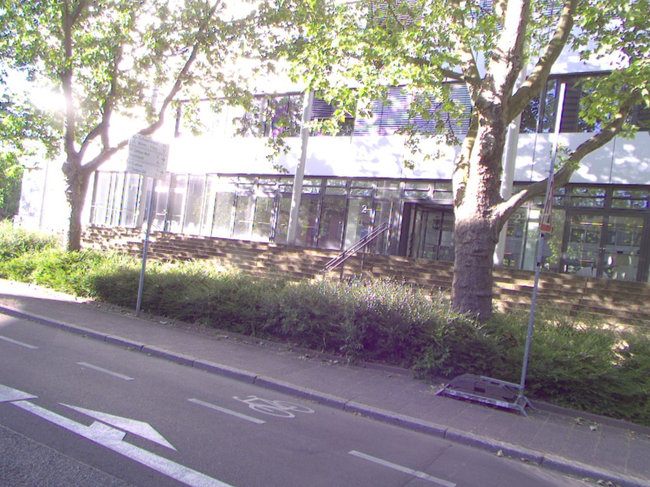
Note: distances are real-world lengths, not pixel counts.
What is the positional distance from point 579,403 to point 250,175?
21354mm

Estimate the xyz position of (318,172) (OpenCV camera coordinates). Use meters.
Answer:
(-0.30, -3.01, 24.67)

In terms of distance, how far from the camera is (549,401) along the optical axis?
7581 mm

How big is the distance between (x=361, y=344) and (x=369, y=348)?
1.69ft

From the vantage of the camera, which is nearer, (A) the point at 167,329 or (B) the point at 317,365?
(B) the point at 317,365

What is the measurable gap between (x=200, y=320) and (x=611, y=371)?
696 cm

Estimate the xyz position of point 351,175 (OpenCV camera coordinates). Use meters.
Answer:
(1.14, -2.81, 23.81)

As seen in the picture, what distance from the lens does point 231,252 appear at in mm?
20258

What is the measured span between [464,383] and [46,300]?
9.36m

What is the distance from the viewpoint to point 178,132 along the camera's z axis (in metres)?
29.5

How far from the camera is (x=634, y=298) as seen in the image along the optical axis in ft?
46.6

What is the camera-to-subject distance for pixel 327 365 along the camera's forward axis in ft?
28.2

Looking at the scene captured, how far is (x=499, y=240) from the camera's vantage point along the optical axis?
876 centimetres

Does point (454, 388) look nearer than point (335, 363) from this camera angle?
Yes

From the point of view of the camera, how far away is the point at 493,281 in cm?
886

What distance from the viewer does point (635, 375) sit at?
766 cm

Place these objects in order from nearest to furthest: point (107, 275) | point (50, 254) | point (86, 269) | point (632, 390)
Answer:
point (632, 390) < point (107, 275) < point (86, 269) < point (50, 254)

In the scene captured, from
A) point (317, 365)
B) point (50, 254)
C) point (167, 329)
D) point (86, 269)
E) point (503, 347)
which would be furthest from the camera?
point (50, 254)

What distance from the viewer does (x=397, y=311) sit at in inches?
351

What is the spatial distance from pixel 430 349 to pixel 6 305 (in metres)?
8.34

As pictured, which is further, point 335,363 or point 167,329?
point 167,329

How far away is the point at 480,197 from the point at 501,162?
0.63 metres

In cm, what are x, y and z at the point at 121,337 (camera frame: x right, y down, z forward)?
(-340, 150, 901)
